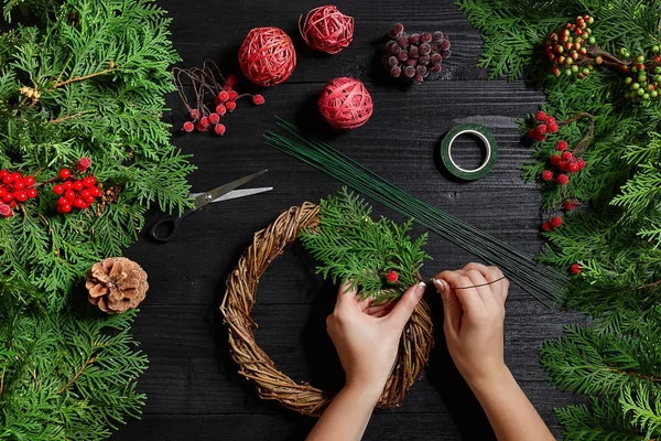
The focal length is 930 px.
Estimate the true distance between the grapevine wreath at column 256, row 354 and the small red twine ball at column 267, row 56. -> 0.31 m
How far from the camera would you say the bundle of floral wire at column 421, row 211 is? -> 1.01 m
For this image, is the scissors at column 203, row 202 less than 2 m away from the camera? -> yes
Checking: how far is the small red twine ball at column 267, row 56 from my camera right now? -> 0.97 m
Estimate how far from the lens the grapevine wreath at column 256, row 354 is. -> 0.97 m
